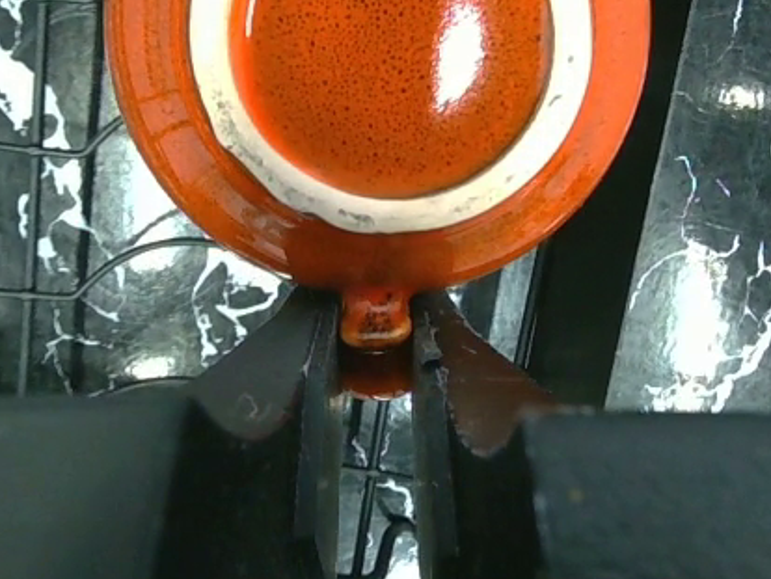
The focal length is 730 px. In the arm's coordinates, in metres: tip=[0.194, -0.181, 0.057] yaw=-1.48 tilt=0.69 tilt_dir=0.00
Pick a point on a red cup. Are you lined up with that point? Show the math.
Red cup: pixel (388, 23)
Going straight down, the gripper lands at: (380, 290)
Offset right in the picture ≈ -0.002 m
Offset up in the picture ≈ 0.050 m
Picture right, in the arm's axes = (cos(yaw), sin(yaw)) = (cos(-1.48), sin(-1.48)) = (0.091, -0.996)
Picture up, in the arm's axes = (-sin(yaw), cos(yaw)) = (0.996, 0.091)
Move = offset right × picture right + offset up × picture up = -0.002 × (0.091, -0.996) + 0.050 × (0.996, 0.091) = (0.050, 0.007) m
Goal = tip + move = (0.194, -0.181) + (0.050, 0.007) = (0.244, -0.174) m
Length of the move = √(0.050² + 0.007²) = 0.050 m
Lined up (within 0.02 m)? 0.050 ≥ 0.02, so no
